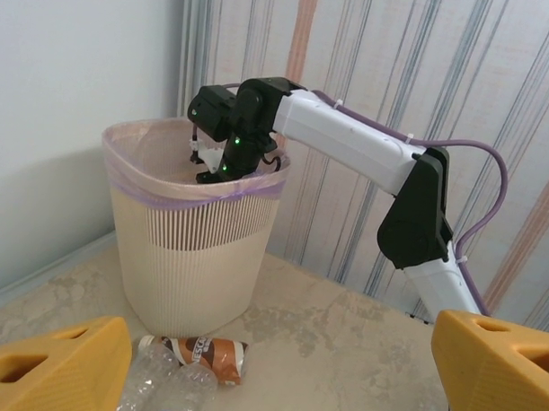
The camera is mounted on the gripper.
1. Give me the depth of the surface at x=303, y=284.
0.760 m
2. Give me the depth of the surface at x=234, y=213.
0.474 m
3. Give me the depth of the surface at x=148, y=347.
0.519 m
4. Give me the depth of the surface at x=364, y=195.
0.754 m
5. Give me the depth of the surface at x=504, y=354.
0.067 m
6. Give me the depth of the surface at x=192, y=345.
0.512 m
